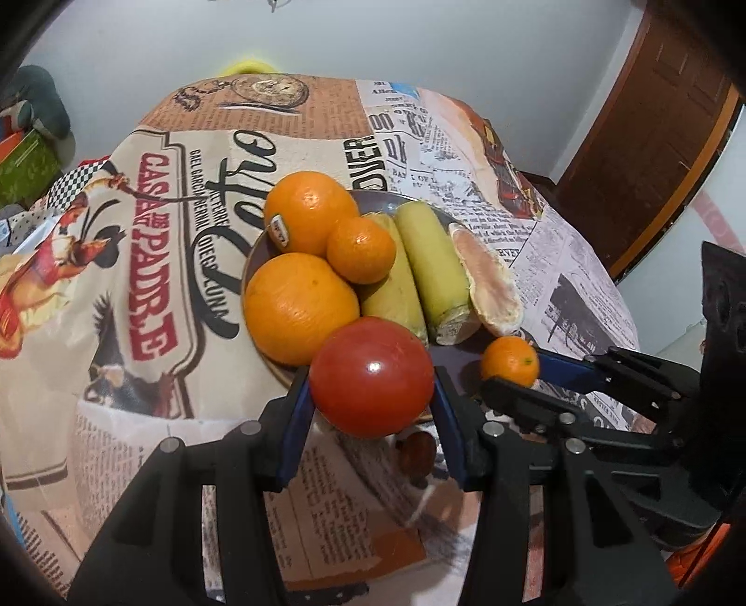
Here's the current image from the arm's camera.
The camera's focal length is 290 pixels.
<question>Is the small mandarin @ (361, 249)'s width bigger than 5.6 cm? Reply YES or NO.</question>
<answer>NO.</answer>
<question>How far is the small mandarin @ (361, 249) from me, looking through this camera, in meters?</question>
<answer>Roughly 0.143 m.</answer>
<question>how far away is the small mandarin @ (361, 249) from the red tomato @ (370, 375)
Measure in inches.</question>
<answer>approx 2.9 in</answer>
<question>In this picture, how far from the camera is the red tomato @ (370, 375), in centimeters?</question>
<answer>8.9 cm.</answer>
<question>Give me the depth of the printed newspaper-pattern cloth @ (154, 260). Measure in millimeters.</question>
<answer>It's about 178 mm away.</answer>
